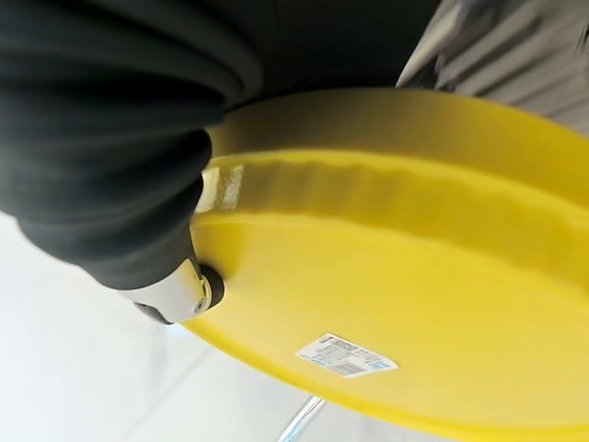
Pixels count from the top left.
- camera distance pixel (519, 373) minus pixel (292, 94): 3.8 cm
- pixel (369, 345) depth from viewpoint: 14.3 cm
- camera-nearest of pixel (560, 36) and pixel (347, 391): Pixel (560, 36)
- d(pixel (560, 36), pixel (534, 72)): 2.2 cm
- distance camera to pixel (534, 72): 15.4 cm
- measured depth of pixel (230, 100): 6.5 cm
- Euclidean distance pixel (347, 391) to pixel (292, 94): 19.2 cm
